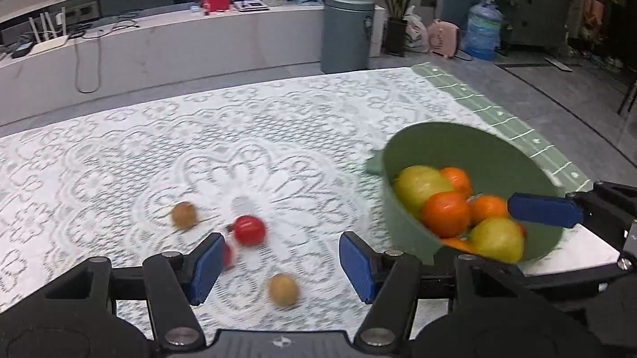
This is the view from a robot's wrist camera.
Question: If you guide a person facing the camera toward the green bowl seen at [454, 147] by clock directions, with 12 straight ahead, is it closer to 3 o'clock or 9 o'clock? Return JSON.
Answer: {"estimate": "9 o'clock"}

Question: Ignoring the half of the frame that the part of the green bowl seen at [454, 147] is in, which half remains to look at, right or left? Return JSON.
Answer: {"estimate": "left"}

